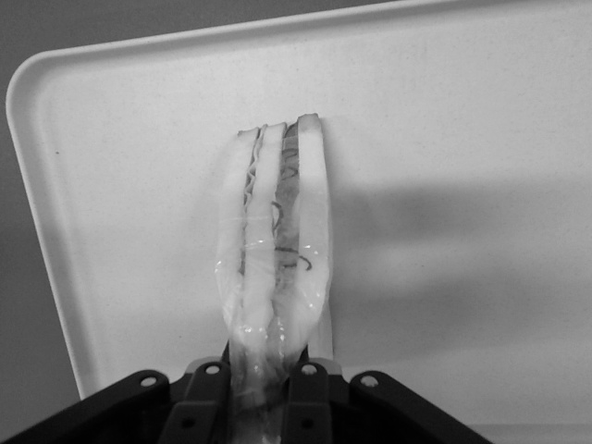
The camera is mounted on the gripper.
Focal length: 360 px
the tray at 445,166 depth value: 0.196 metres
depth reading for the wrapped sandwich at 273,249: 0.143 metres
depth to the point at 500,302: 0.209 metres
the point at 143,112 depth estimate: 0.205 metres
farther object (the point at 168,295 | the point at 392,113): the point at 168,295
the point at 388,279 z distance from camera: 0.212 metres
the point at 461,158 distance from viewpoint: 0.194 metres
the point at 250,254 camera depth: 0.143 metres
